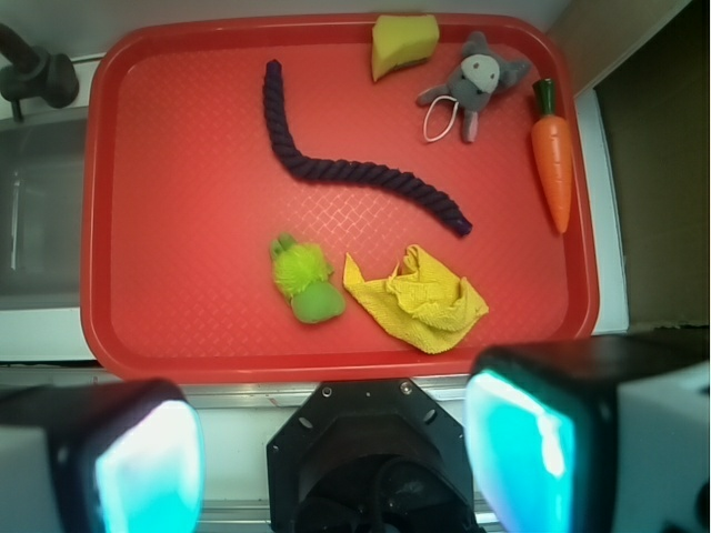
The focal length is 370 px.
Going straight from the spot at x=636, y=84 to the tray at pixel x=190, y=221 covers 15.4 inches.
The spot at x=129, y=169 lies at roughly 12.1 inches from the camera.
The scene depth at the gray animal at pixel x=478, y=83 is 11.2 inches.
The scene depth at the spot at x=324, y=282 is 10.8 inches.
From the viewpoint of this photo, the tray at pixel x=190, y=221 is 11.9 inches away.
The spot at x=636, y=84 appears at a camera distance of 11.0 inches.
Looking through the camera, the spot at x=194, y=215 is about 11.9 inches away.
The distance from the camera to the spot at x=199, y=359 is 11.4 inches.
